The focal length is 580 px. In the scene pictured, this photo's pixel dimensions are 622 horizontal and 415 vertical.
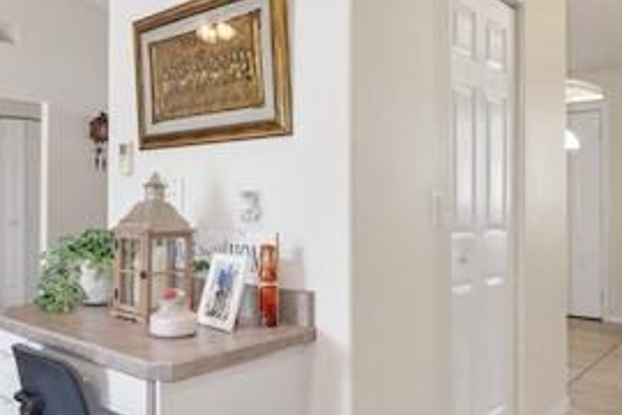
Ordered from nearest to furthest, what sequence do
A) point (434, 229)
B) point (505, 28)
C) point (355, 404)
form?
point (355, 404), point (434, 229), point (505, 28)

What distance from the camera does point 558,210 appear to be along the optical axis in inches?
132

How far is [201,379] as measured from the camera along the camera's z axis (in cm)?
157

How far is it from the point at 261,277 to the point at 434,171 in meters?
0.79

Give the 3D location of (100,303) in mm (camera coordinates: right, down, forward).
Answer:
(-820, 364, 2176)

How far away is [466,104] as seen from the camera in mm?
2562

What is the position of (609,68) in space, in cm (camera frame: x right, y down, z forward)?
(307, -147, 624)

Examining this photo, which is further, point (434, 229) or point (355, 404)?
point (434, 229)

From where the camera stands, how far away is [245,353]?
5.45 feet

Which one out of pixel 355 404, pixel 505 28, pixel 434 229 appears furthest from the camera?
pixel 505 28

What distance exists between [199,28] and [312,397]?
54.8 inches

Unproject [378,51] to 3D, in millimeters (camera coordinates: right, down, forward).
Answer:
(214, -516, 1910)

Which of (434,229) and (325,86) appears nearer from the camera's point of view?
(325,86)

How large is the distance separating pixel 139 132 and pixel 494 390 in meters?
2.00

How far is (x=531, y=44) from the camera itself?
301 centimetres

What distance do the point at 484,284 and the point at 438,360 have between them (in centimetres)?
60

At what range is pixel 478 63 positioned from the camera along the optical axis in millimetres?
2644

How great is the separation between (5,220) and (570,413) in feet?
18.7

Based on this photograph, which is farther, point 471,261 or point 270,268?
point 471,261

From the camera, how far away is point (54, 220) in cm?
571

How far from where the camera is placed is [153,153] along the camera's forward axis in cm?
242

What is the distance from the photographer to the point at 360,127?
183 centimetres

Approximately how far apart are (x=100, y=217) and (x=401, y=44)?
5207 mm
